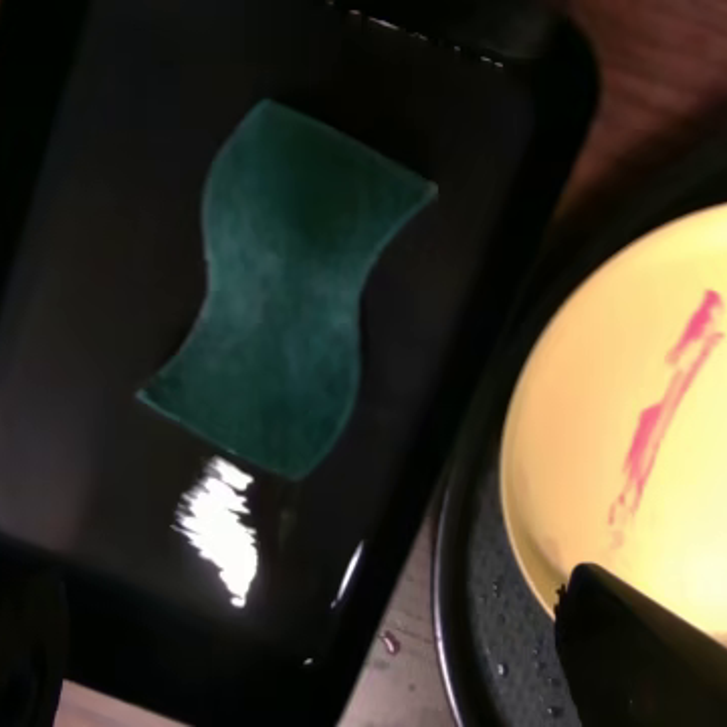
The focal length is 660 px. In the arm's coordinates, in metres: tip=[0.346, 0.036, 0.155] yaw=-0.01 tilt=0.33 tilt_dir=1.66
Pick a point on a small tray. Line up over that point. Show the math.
Small tray: pixel (27, 404)
Where the gripper would land: (324, 405)
Gap right in the picture ~ -0.121 m
Gap up in the picture ~ -0.006 m
Picture right, in the arm's axes = (cos(yaw), sin(yaw)) = (cos(-0.01), sin(-0.01)) = (1.000, -0.010)
Picture up, in the arm's axes = (-sin(yaw), cos(yaw)) = (0.010, 1.000)
Move = gap right * picture right + gap up * picture up = -0.121 * (1.000, -0.010) + (-0.006) * (0.010, 1.000) = (-0.121, -0.005) m
Goal = tip + move = (0.346, 0.036) + (-0.121, -0.005) = (0.225, 0.031) m
Length of the move = sqrt((-0.121)**2 + (-0.005)**2) = 0.121 m
Lined up before the move (within 0.02 m)? 0.121 >= 0.02, so no
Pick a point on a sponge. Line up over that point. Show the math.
Sponge: pixel (291, 283)
Where the gripper would land: (324, 405)
Gap right in the picture ~ -0.012 m
Gap up in the picture ~ 0.044 m
Picture right, in the arm's axes = (cos(yaw), sin(yaw)) = (cos(-0.01), sin(-0.01)) = (1.000, -0.010)
Picture up, in the arm's axes = (-sin(yaw), cos(yaw)) = (0.010, 1.000)
Move = gap right * picture right + gap up * picture up = -0.012 * (1.000, -0.010) + 0.044 * (0.010, 1.000) = (-0.012, 0.044) m
Goal = tip + move = (0.346, 0.036) + (-0.012, 0.044) = (0.334, 0.080) m
Length of the move = sqrt((-0.012)**2 + 0.044**2) = 0.046 m
Lined up before the move (within 0.02 m)? 0.046 >= 0.02, so no
